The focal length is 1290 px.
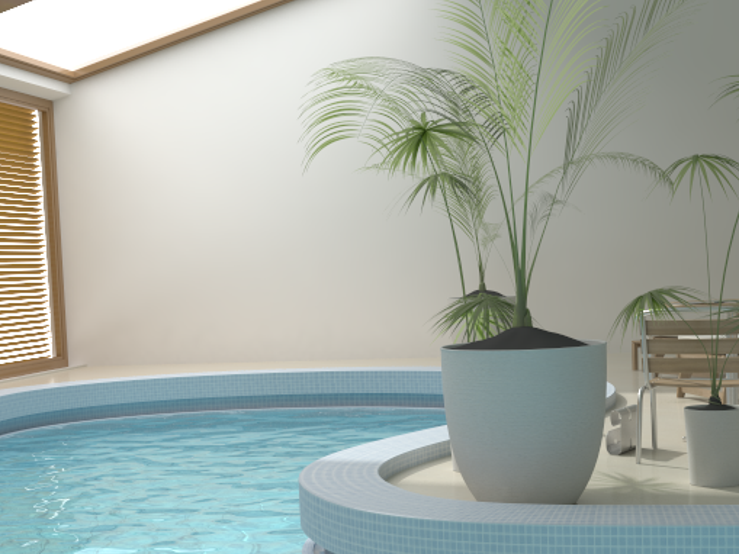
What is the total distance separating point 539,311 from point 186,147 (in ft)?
13.9

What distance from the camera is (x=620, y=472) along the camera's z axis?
5.89 m

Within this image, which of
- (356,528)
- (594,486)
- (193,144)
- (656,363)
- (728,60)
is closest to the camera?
(356,528)

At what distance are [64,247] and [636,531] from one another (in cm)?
1114

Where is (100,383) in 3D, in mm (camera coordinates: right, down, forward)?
(-2361, 935, 11176)

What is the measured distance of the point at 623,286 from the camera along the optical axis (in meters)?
13.3

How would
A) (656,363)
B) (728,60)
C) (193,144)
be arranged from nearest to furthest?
(656,363)
(728,60)
(193,144)

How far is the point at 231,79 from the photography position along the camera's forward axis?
1408cm

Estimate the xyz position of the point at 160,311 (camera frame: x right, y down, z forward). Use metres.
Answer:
(-2.34, 0.38, 14.30)

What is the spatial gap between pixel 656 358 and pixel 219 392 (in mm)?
6026

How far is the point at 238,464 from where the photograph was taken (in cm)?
825

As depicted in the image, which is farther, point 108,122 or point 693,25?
point 108,122

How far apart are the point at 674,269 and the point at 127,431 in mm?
5941

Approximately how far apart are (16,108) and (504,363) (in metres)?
10.5

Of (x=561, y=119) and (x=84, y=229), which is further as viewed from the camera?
(x=84, y=229)

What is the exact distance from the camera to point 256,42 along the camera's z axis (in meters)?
14.0

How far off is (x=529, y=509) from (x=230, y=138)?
995 cm

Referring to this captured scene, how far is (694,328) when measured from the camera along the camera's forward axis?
6.07 m

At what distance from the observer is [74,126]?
47.5 feet

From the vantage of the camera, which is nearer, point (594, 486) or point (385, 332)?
point (594, 486)

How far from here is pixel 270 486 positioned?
7356 millimetres

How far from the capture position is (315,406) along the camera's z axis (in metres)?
11.6

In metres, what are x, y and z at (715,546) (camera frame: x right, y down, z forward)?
(1.15, 0.90, 4.29)
